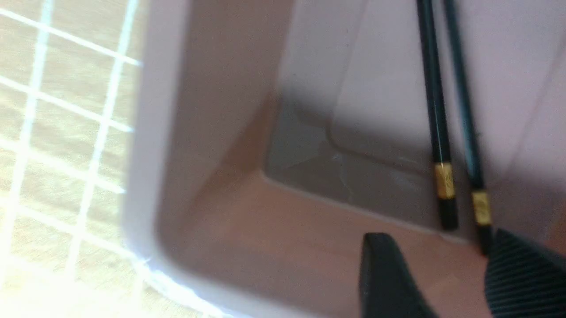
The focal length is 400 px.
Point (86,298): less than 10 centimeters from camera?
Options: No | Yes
No
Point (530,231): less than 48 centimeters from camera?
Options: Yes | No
Yes
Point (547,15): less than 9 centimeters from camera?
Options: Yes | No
No
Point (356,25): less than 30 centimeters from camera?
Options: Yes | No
Yes
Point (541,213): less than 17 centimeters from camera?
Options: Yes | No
No
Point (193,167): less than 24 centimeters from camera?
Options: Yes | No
Yes
